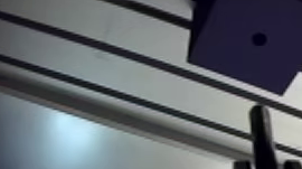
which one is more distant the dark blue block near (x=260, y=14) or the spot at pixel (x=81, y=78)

It's the spot at pixel (x=81, y=78).

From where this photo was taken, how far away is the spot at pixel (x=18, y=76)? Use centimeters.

41.9 centimeters or so.

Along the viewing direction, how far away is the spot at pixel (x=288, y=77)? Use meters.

0.288 meters or so.

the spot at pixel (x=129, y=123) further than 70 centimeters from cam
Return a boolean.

false

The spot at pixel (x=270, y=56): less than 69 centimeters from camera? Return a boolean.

true

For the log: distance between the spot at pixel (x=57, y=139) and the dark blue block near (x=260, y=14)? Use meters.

It comes to 0.274 meters.

